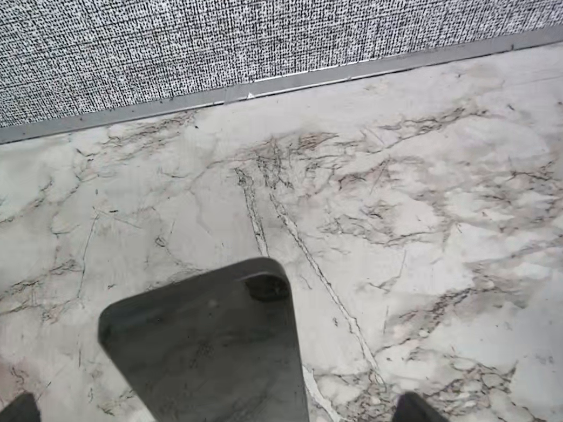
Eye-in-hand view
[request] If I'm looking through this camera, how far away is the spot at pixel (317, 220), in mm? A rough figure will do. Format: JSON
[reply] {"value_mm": 341}
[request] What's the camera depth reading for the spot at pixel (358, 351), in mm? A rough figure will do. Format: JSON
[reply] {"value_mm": 293}
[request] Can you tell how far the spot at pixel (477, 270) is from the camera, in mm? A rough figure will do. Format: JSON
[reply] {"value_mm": 323}
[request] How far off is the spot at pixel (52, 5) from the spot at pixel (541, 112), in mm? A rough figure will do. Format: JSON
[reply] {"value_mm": 481}
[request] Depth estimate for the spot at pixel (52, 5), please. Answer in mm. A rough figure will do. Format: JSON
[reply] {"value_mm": 322}
